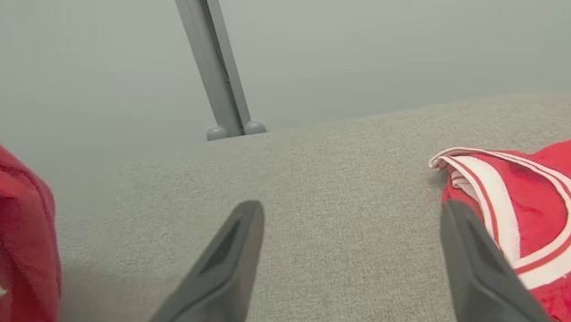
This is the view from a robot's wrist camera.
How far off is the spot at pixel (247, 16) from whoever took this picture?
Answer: 74.5 cm.
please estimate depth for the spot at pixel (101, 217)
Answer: 39.3 cm.
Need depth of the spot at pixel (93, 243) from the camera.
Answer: 36.0 cm.
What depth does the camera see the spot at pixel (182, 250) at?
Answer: 32.9 cm.
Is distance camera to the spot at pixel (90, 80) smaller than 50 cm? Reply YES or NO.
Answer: NO.
